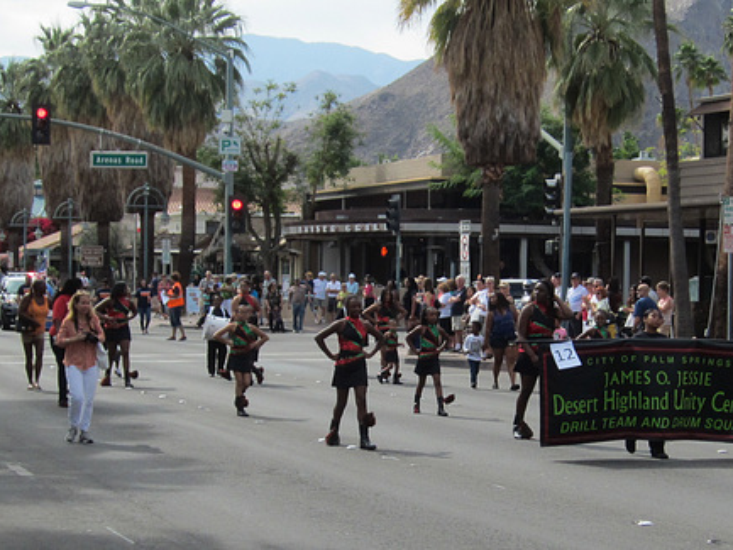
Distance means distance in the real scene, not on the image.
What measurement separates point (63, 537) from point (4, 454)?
4177mm

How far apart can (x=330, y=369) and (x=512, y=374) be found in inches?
203

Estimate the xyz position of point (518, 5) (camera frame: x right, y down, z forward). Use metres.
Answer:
(3.74, -6.60, 27.81)

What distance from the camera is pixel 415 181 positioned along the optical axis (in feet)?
181

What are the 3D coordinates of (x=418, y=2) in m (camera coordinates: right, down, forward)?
(1.32, -6.86, 28.55)

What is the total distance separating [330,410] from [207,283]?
1959cm

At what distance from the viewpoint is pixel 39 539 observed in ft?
25.7

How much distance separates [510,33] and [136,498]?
20.7 meters

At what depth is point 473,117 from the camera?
2858 cm

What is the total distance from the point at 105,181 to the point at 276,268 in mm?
17844

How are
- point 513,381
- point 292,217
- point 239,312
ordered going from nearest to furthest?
point 239,312
point 513,381
point 292,217

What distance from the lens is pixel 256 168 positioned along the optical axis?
61655 mm

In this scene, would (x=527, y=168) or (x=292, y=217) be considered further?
(x=292, y=217)

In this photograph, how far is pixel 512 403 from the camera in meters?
17.4

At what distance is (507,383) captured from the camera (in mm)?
21381

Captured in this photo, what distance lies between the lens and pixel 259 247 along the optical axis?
62.3 metres

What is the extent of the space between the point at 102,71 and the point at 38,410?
3341cm

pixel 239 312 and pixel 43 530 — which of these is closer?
pixel 43 530

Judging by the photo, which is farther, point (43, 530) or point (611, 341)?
point (611, 341)

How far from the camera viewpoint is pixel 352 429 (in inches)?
556

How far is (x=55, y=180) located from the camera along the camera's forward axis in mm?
51640

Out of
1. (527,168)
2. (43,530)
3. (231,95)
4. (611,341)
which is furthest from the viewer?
(527,168)

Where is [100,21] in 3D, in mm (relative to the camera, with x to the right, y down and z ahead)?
(-11356, -10850, 48613)
